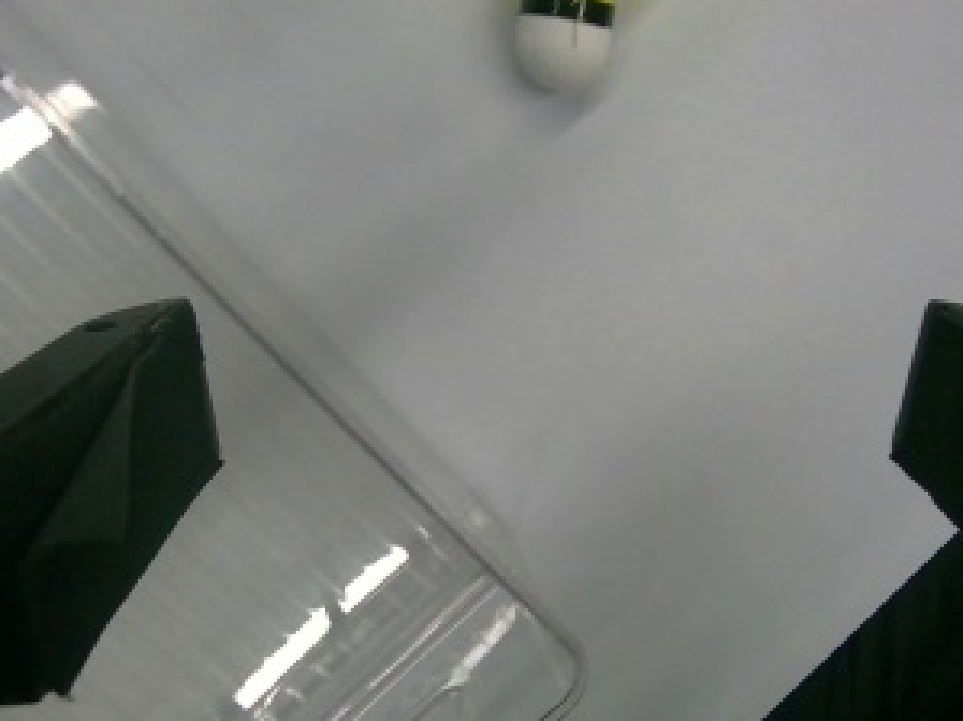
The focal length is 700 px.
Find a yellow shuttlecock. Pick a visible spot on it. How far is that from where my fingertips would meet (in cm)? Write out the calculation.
Where the fingertips would meet: pixel (556, 337), depth ≈ 10.8 cm
Yellow shuttlecock: pixel (565, 20), depth ≈ 18.3 cm
Ahead = object depth − fingertip depth = 18.3 − 10.8 = 7.5 cm
Right of the fingertips ≈ 0.6 cm
Down from the fingertips ≈ -8.6 cm
Straight-line distance = √(ahead² + right² + down²) = √(7.5² + 0.6² + (-8.6)²) = 11.4 cm
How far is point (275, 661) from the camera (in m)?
0.213
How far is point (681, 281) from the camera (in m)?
0.226
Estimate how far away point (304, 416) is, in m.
0.206
